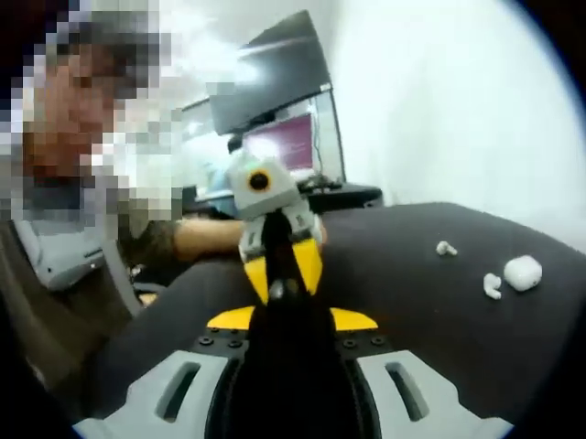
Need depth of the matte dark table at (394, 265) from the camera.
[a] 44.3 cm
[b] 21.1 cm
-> b
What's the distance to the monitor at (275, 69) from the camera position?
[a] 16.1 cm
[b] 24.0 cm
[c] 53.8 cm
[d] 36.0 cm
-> c
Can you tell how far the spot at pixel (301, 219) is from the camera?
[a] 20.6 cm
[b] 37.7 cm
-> a
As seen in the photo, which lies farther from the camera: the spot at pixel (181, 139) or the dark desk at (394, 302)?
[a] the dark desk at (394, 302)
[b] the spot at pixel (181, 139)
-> b
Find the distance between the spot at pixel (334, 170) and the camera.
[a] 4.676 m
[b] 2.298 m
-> b
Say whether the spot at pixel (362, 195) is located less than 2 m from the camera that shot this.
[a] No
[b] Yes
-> b
